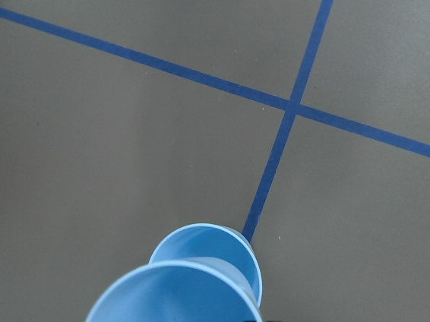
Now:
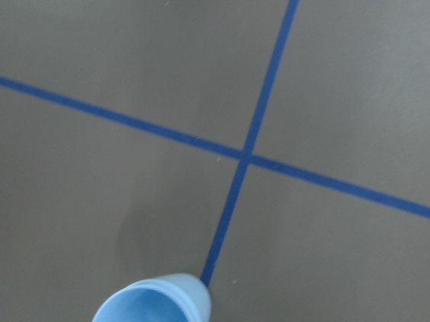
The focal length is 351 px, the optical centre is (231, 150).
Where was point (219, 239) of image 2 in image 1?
[263, 193]
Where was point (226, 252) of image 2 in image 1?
[269, 207]
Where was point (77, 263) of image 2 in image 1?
[107, 217]
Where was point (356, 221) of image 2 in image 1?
[412, 176]
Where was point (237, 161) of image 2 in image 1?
[283, 111]
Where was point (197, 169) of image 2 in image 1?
[239, 119]
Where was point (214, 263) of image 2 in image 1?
[257, 218]
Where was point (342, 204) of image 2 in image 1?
[397, 158]
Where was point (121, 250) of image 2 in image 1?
[155, 204]
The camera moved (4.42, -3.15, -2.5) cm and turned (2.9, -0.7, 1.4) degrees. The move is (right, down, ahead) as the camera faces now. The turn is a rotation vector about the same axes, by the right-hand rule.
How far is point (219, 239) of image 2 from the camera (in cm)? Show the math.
In image 1: (263, 193)
Lens distortion: small
Corrected for the turn = (263, 193) rotated by (-2.9, 0.7, -1.4) degrees = (269, 210)
Disparity in x = 269 - 219 = 50 px
Pixels from centre = 269 - 231 = 38 px
Depth = (focal length · move right - pixels from centre · move ahead) / disparity = (351 · 4.42 - 38 · (-2.5)) / 50 = (1551.42 - (-95)) / 50 = 1646.42 / 50 = 32.9 cm
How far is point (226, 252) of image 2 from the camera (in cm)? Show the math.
In image 1: (269, 207)
Lens distortion: small
Corrected for the turn = (269, 207) rotated by (-2.9, 0.7, -1.4) degrees = (275, 224)
Disparity in x = 275 - 226 = 49 px
Pixels from centre = 275 - 231 = 44 px
Depth = (focal length · move right - pixels from centre · move ahead) / disparity = (351 · 4.42 - 44 · (-2.5)) / 49 = (1551.42 - (-110)) / 49 = 1661.42 / 49 = 33.9 cm
